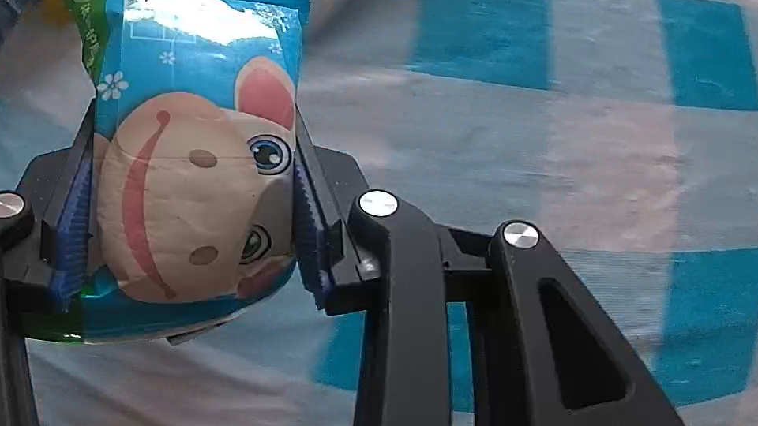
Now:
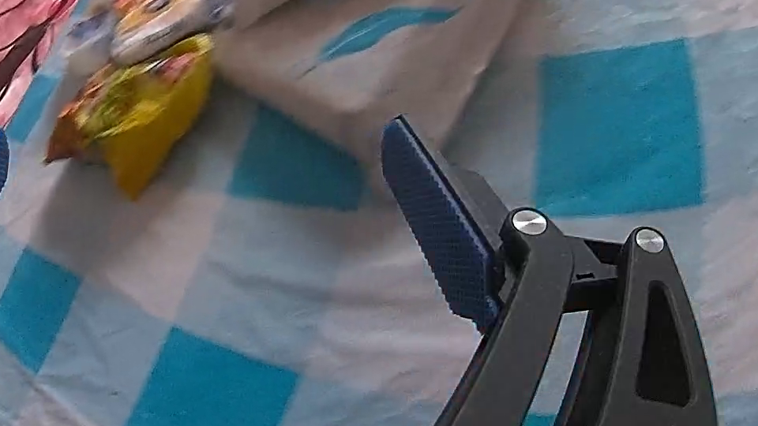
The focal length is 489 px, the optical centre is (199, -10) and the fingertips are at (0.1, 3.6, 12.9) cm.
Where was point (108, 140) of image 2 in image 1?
out of view
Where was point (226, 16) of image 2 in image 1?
out of view
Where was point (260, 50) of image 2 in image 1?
out of view
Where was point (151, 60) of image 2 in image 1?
out of view
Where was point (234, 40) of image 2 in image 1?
out of view
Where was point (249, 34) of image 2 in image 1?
out of view
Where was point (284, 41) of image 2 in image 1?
out of view
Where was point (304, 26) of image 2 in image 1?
out of view
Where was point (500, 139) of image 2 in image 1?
[386, 8]
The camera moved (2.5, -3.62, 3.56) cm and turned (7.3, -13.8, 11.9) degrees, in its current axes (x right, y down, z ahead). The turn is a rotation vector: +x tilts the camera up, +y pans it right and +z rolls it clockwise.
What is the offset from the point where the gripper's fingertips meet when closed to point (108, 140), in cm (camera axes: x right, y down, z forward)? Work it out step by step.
Same point in image 1: out of view, so can't triangulate
Depth ≈ 19.9 cm
Right of the camera ≈ -3.9 cm
Down from the camera ≈ 6.4 cm
From the fingertips = (right, down, depth) - fingertips = (-3.9, 6.4, 19.9) - (0.1, 3.6, 12.9) = (-4.0, 2.8, 7.0) cm
Between the fingers? no
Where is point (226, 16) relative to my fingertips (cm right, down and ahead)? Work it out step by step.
Same point in image 1: out of view, so can't triangulate
Depth ≈ 21.7 cm
Right of the camera = (x - centre x) × depth / focal length = (226 - 199) × 21.7 / 489 = 1.2 cm
Down from the camera = (y - centre y) × depth / focal length = (16 - (-10)) × 21.7 / 489 = 1.2 cm
From the fingertips = (right, down, depth) - fingertips = (1.2, 1.2, 21.7) - (0.1, 3.6, 12.9) = (1.1, -2.4, 8.8) cm
Between the fingers? no
